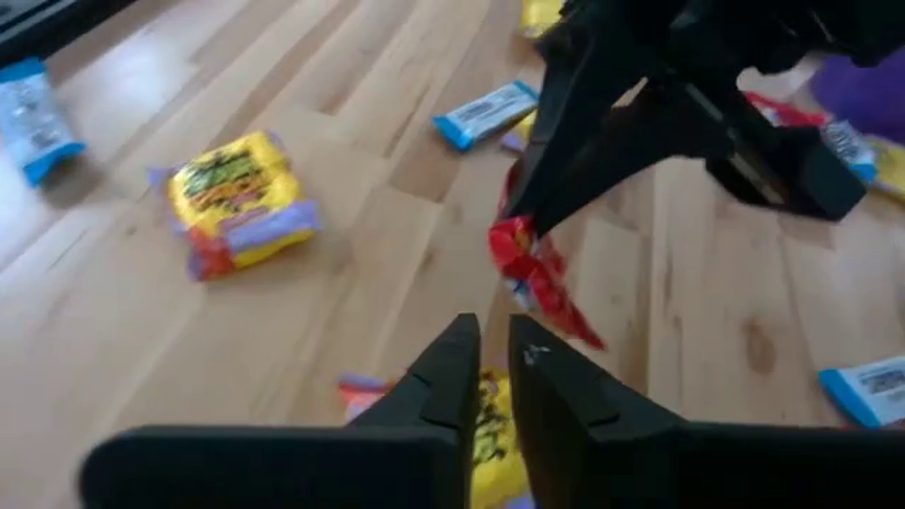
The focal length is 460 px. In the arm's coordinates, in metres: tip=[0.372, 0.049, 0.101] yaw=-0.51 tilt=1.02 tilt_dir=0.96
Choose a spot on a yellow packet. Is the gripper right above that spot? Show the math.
Yellow packet: pixel (243, 212)
Going straight down, the gripper lands at: (440, 459)
Offset right in the image ~ -0.104 m
Offset up in the image ~ 0.107 m
Image right, in the arm's axes = (cos(yaw), sin(yaw)) = (cos(-0.51), sin(-0.51)) = (0.873, -0.488)
Image up, in the arm's axes = (-sin(yaw), cos(yaw)) = (0.488, 0.873)
Move = offset right * image right + offset up * image up = -0.104 * (0.873, -0.488) + 0.107 * (0.488, 0.873) = (-0.039, 0.144) m
Target = tip + move = (0.372, 0.049) + (-0.039, 0.144) = (0.333, 0.193) m
Distance to move = sqrt((-0.039)**2 + 0.144**2) = 0.149 m
Lined up (within 0.02 m)? 0.149 >= 0.02, so no
